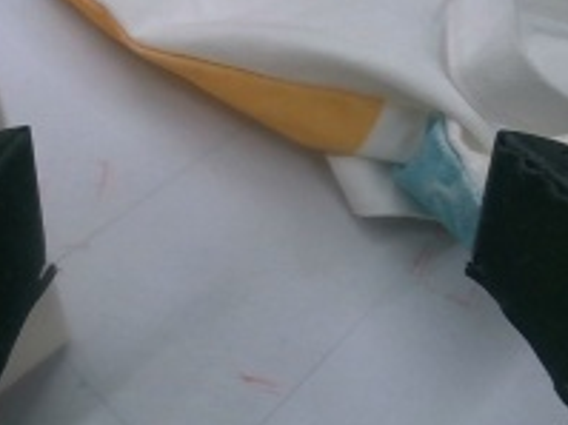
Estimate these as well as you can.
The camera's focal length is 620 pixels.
Q1. Order the bag seen at (358, 12) and the spot at pixel (189, 366) by distance to the camera: which is closest?
A1. The spot at pixel (189, 366) is closest.

Q2. How far away does the spot at pixel (138, 169) sit from the point where this was shot?
A2. The depth is 25.0 cm.

Q3. How far back is the spot at pixel (38, 78) relative to the spot at pixel (500, 420), as seen by the camera?
A3. It's 6.6 cm deeper.

Q4. Looking at this photo, what's the depth of the spot at pixel (118, 183)?
A4. The camera is 24.5 cm from the spot at pixel (118, 183).

Q5. Depth estimate for the spot at pixel (472, 72), please.
A5. 20.8 cm from the camera.

